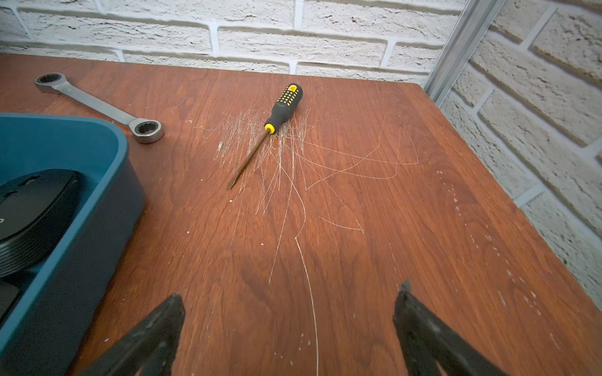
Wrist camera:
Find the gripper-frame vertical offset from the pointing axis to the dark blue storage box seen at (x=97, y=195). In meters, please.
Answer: The gripper's vertical error to the dark blue storage box seen at (x=97, y=195), expressed in its own frame, is 0.032 m up.
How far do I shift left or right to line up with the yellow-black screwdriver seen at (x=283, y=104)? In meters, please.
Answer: Something like 0.017 m to the left.
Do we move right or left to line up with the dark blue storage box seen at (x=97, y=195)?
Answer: Left for the dark blue storage box seen at (x=97, y=195).
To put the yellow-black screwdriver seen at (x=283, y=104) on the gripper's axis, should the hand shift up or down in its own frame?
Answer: For pointing at the yellow-black screwdriver seen at (x=283, y=104), the required vertical shift in the gripper's own frame is up.
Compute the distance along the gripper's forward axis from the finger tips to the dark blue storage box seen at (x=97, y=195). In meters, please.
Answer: About 0.038 m along the axis.
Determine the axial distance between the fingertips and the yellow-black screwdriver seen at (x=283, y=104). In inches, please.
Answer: Roughly 9.2 in.
